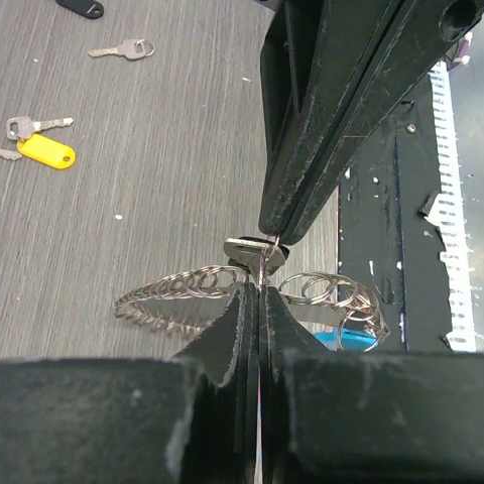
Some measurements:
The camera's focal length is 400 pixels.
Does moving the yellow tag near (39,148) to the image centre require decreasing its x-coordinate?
No.
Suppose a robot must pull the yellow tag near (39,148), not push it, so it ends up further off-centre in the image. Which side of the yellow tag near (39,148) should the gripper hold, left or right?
Left.
